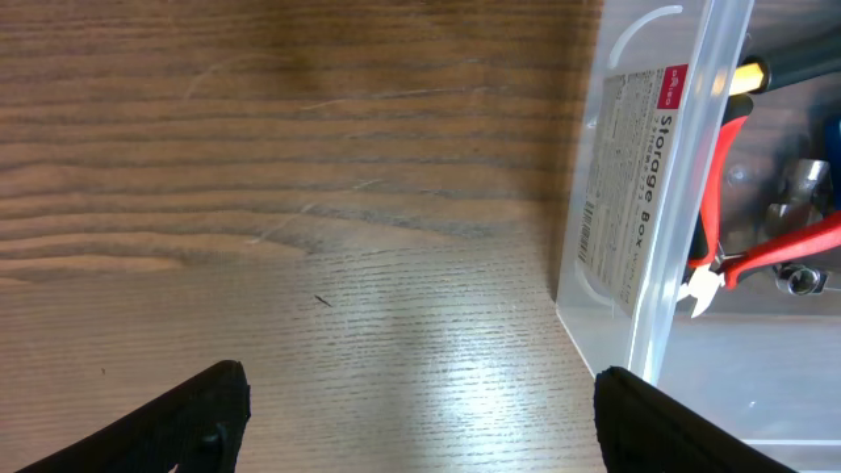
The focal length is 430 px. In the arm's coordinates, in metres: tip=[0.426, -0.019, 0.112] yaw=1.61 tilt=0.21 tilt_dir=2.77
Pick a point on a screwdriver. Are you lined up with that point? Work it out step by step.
Screwdriver: at (790, 65)
Spot straight below the gripper: (400, 241)
Error right in the picture ~ 0.167 m
Error up in the picture ~ 0.083 m
Picture right, in the arm's axes = (cos(yaw), sin(yaw)) = (cos(1.61), sin(1.61)) = (-0.039, 0.999)
Picture up, in the arm's axes = (-sin(yaw), cos(yaw)) = (-0.999, -0.039)
Move = error right * picture right + error up * picture up = 0.167 * (-0.039, 0.999) + 0.083 * (-0.999, -0.039) = (-0.089, 0.164) m
Goal = tip + move = (0.426, -0.019) + (-0.089, 0.164) = (0.337, 0.145) m
Distance to move = sqrt((-0.089)**2 + 0.164**2) = 0.187 m
Lined up (within 0.02 m)? 0.187 >= 0.02, so no
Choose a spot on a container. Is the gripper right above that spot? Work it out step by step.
Container: at (745, 360)
Spot straight below the gripper: (400, 241)
Error right in the picture ~ 0.201 m
Error up in the picture ~ -0.076 m
Picture right, in the arm's axes = (cos(yaw), sin(yaw)) = (cos(1.61), sin(1.61)) = (-0.039, 0.999)
Picture up, in the arm's axes = (-sin(yaw), cos(yaw)) = (-0.999, -0.039)
Move = error right * picture right + error up * picture up = 0.201 * (-0.039, 0.999) + (-0.076) * (-0.999, -0.039) = (0.068, 0.204) m
Goal = tip + move = (0.426, -0.019) + (0.068, 0.204) = (0.494, 0.185) m
Distance to move = sqrt(0.068**2 + 0.204**2) = 0.215 m
Lined up (within 0.02 m)? 0.215 >= 0.02, so no
